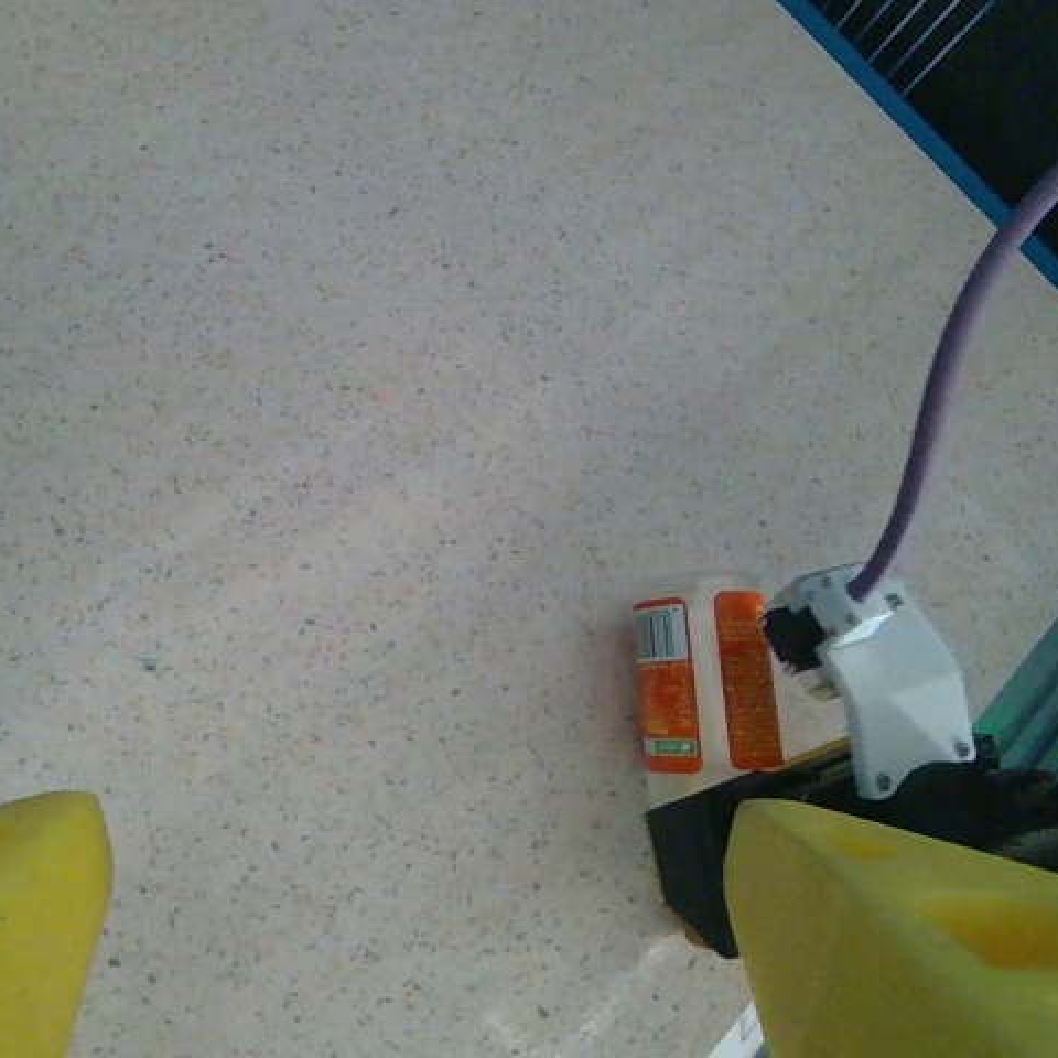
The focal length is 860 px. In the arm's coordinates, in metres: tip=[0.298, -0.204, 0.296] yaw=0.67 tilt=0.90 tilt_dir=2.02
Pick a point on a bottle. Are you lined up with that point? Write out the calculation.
Bottle: pixel (708, 717)
Where the gripper would land if lowered straight down: (235, 871)
Error right in the picture ≈ 0.187 m
Error up in the picture ≈ 0.062 m
Picture right, in the arm's axes = (cos(yaw), sin(yaw)) = (cos(0.67), sin(0.67)) = (0.784, 0.621)
Picture up, in the arm's axes = (-sin(yaw), cos(yaw)) = (-0.621, 0.784)
Move = error right × picture right + error up × picture up = 0.187 × (0.784, 0.621) + 0.062 × (-0.621, 0.784) = (0.108, 0.165) m
Goal = tip + move = (0.298, -0.204) + (0.108, 0.165) = (0.406, -0.039) m
Distance to move = √(0.108² + 0.165²) = 0.197 m
Lined up (within 0.02 m)? 0.197 ≥ 0.02, so no
